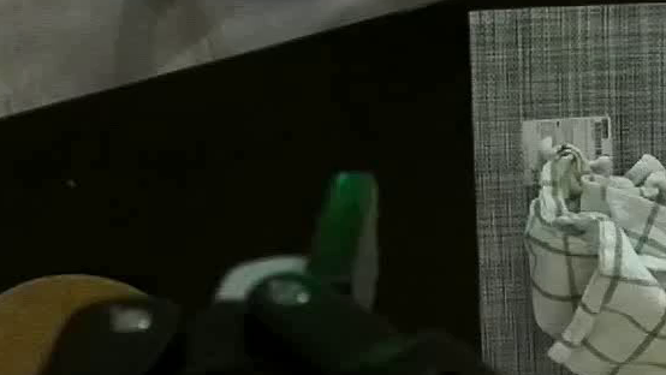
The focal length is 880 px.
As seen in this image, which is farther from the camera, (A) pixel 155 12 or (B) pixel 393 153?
(A) pixel 155 12

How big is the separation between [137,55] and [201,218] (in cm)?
81.2

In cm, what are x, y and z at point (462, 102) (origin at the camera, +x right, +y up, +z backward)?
(8.9, 5.8, -59.6)

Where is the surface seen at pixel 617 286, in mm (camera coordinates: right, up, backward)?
(171, -60, -521)

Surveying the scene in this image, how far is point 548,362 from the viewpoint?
624 mm

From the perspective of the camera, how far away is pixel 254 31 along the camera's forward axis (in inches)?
53.63

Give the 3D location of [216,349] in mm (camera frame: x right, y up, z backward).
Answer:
(-14, -20, -116)

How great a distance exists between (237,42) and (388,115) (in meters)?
0.81

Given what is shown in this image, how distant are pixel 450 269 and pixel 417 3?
0.80 meters

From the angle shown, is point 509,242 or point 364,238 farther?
point 509,242

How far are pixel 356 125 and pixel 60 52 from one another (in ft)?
2.97

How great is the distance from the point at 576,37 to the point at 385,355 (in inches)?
20.37

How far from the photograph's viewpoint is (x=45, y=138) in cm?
62.8

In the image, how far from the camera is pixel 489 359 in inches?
24.69

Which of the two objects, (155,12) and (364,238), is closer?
(364,238)

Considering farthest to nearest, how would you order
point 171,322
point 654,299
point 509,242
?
point 509,242, point 654,299, point 171,322

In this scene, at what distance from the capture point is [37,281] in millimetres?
636

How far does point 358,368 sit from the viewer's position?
94mm

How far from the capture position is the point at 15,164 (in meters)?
0.63

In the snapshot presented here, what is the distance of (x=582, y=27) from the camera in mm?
573

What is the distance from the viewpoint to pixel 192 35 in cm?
136.9

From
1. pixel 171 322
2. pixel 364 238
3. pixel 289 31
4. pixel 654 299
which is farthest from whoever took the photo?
pixel 289 31

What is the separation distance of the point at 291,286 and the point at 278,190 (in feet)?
1.65
